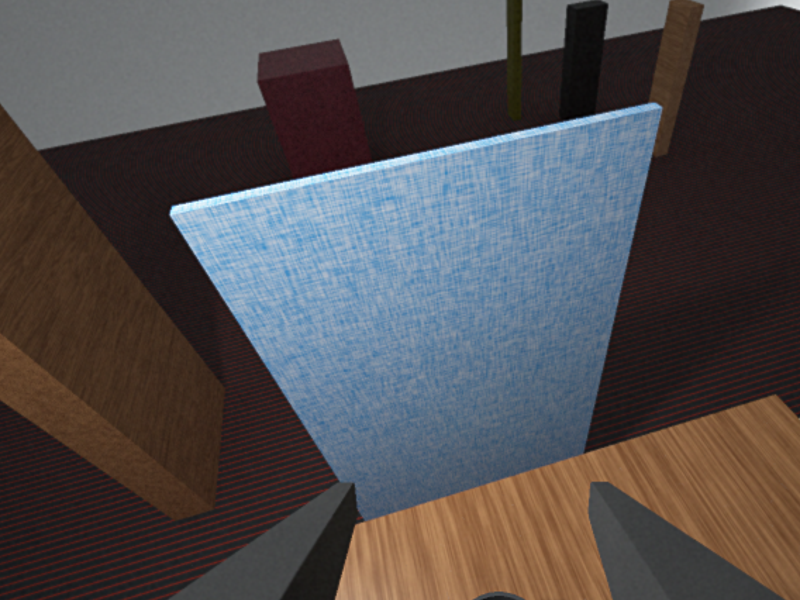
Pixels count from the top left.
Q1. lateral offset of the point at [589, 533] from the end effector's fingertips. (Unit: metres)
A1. Just about 0.121 metres right.

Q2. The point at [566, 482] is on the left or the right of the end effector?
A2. Right, that's it.

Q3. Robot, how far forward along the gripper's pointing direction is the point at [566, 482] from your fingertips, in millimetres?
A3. About 314 millimetres.

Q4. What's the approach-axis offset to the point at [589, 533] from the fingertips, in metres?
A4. Roughly 0.266 metres.

